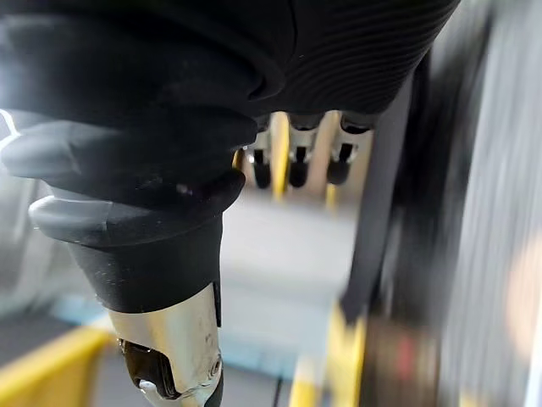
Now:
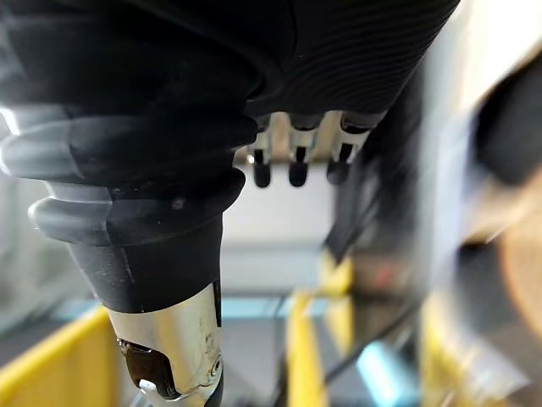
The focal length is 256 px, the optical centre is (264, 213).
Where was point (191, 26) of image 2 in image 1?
on the gripper
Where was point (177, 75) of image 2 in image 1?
on the gripper
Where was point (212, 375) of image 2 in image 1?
on the gripper
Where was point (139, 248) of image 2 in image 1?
on the gripper
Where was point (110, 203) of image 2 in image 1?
on the gripper
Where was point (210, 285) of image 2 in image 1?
on the gripper
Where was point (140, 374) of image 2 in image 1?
on the gripper
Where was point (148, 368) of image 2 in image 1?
on the gripper
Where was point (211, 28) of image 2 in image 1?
on the gripper
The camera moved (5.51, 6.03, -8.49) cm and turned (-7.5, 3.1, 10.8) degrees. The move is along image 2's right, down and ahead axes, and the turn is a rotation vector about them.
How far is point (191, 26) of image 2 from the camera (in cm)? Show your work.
Match in image 1: it moves with the camera, so can't triangulate
Estimated depth ≈ 4.5 cm
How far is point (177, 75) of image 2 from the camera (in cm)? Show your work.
Match in image 1: it moves with the camera, so can't triangulate
Estimated depth ≈ 4.8 cm
